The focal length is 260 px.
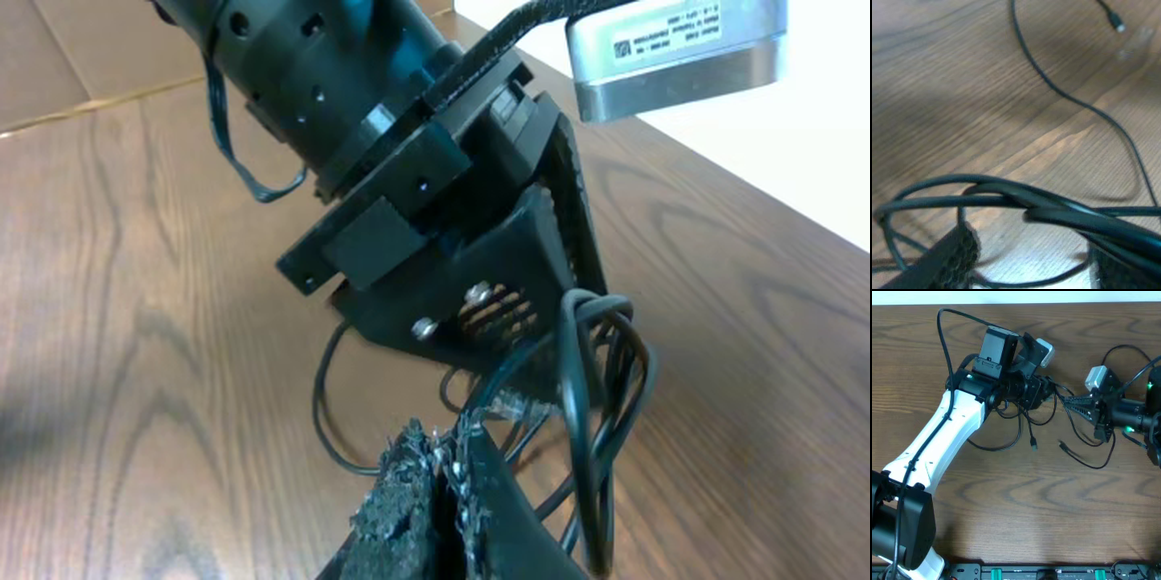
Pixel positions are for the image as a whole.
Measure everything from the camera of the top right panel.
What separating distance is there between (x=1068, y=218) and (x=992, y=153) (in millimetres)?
195

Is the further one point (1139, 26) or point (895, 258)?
point (1139, 26)

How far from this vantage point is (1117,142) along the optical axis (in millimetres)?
300

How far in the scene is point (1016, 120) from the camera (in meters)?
0.284

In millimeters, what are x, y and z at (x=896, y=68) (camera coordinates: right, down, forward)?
(-123, -78, 276)

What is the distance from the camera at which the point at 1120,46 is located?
0.344 m

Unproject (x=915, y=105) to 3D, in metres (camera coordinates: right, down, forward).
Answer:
(-0.101, -0.039, 0.269)

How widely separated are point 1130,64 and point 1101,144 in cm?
12.7

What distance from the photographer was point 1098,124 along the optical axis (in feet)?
0.990

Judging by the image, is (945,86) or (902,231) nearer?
(902,231)

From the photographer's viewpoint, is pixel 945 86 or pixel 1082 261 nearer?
pixel 1082 261

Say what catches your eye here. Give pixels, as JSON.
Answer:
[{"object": "black cables", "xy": [999, 182]}]

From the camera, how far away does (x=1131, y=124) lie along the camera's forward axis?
31.1 centimetres

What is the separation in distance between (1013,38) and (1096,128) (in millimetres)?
146

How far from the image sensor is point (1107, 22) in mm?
352

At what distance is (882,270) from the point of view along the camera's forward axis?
223 millimetres

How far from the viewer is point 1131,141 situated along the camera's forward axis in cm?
30.4

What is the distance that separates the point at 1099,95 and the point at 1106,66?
4.5 centimetres
